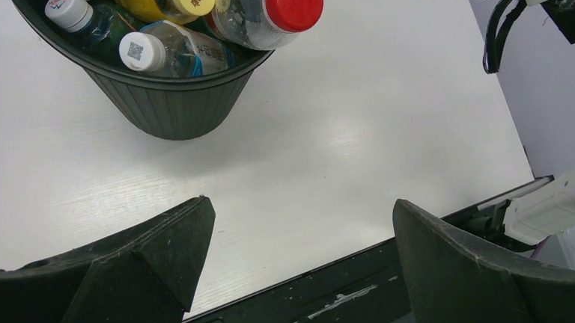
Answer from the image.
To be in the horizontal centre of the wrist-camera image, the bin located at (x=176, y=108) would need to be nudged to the right.
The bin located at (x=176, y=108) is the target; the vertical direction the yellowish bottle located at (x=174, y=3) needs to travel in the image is down.
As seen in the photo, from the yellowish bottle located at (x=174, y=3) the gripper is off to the right.
